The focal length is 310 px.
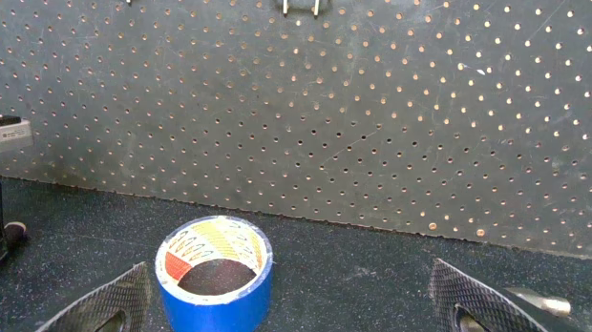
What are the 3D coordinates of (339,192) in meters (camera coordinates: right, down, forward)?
(0.048, 0.029, 0.345)

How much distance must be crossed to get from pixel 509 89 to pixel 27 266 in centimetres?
46.5

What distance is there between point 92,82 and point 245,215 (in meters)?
0.223

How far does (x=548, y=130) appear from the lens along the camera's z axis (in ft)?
0.965

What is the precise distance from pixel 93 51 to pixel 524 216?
485mm

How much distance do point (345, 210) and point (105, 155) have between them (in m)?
0.289

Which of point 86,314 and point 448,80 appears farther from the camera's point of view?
point 448,80

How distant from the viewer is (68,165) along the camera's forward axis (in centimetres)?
37.7

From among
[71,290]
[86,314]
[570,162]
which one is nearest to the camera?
[86,314]

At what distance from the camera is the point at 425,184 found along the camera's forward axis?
329 mm

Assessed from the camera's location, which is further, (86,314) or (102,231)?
(102,231)

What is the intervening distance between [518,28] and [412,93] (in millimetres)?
97

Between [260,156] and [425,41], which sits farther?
[260,156]

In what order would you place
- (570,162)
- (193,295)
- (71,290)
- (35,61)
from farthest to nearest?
(35,61) > (570,162) > (71,290) > (193,295)

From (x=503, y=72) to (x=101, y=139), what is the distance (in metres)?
0.422

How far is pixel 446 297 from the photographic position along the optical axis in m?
0.089

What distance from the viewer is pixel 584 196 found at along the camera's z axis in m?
0.314

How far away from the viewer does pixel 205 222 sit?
278 millimetres

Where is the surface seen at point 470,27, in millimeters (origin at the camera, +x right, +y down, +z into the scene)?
(150, -119, 271)

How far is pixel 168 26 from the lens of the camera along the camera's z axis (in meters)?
0.305

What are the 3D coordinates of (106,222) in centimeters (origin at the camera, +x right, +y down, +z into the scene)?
(-20.6, 6.2, 33.3)

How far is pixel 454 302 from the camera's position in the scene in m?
0.085

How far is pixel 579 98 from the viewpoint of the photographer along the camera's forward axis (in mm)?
281
